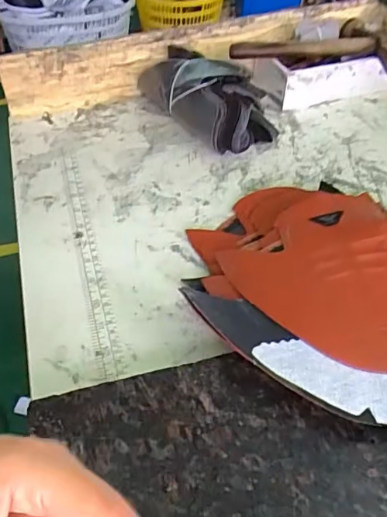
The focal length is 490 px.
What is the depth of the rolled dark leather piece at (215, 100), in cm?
61.9
